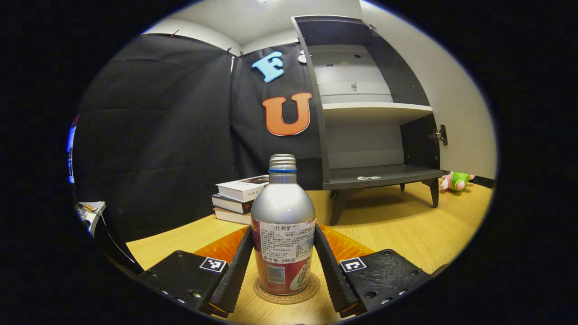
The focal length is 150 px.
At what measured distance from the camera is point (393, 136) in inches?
18.32

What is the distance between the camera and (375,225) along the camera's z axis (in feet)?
0.98

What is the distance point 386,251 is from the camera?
0.07m

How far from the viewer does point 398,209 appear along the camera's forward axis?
34.7 cm

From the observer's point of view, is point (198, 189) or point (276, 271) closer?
point (276, 271)

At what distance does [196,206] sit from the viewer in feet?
2.19

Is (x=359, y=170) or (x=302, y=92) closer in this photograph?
(x=359, y=170)

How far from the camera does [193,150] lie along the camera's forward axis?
680mm

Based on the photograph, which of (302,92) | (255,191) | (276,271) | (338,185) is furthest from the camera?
(302,92)

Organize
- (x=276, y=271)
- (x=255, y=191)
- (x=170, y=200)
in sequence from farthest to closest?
(x=170, y=200)
(x=255, y=191)
(x=276, y=271)

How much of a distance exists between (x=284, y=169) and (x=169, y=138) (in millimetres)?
793

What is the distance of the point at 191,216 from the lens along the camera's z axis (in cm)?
63.9

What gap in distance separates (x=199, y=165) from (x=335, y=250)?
813 mm

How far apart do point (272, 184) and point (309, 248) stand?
0.08 metres

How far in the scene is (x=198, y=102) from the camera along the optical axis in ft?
2.27

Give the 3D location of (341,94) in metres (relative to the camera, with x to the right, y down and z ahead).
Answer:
(0.235, -0.339, 0.525)

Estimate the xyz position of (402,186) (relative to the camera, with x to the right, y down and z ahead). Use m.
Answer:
(0.520, 0.116, 0.492)

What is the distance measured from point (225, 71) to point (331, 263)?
127.1 centimetres

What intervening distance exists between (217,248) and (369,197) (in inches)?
23.17

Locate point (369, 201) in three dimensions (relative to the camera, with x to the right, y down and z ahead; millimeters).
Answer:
(311, 164, 464)

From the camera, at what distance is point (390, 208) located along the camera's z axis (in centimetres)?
36.7

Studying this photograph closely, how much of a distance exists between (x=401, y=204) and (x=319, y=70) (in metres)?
0.74

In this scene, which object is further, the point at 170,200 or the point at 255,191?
the point at 170,200
